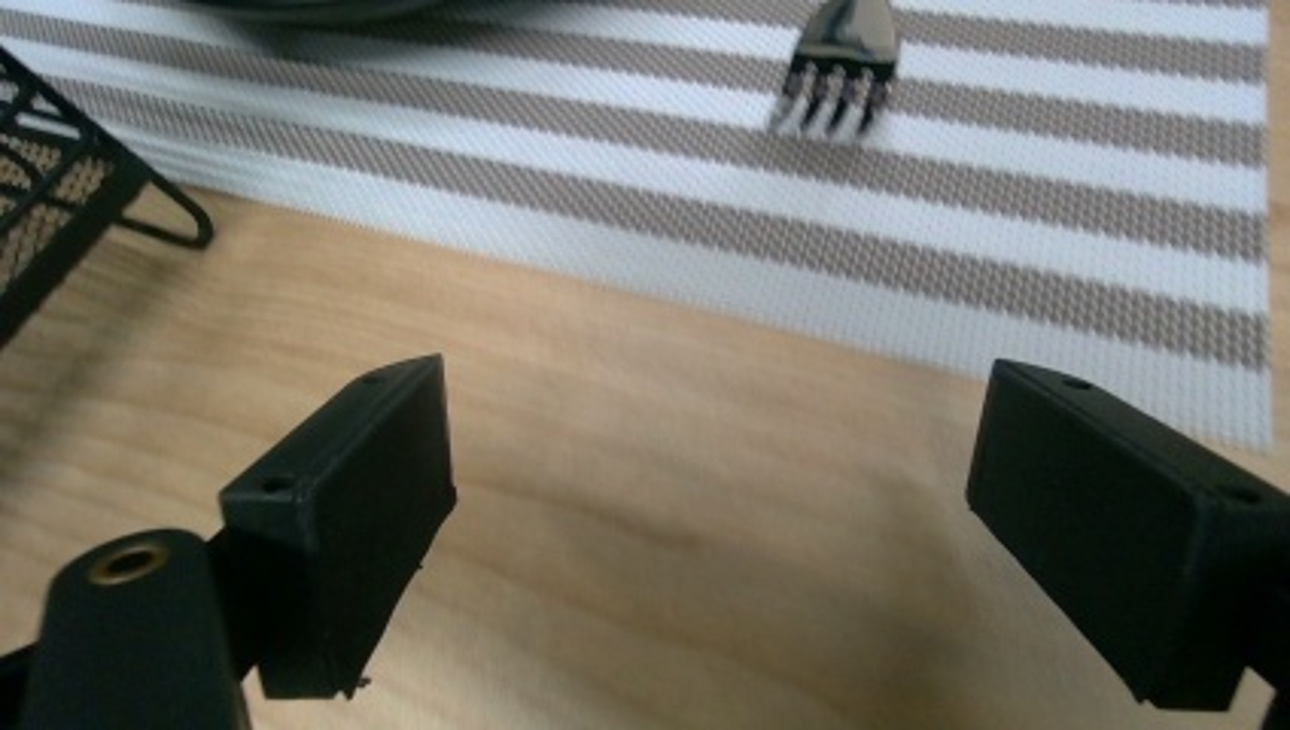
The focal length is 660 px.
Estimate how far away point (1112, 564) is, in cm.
7.2
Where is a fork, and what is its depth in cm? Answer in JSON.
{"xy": [841, 77], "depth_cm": 15.4}
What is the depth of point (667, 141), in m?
0.155
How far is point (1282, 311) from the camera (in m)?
0.118
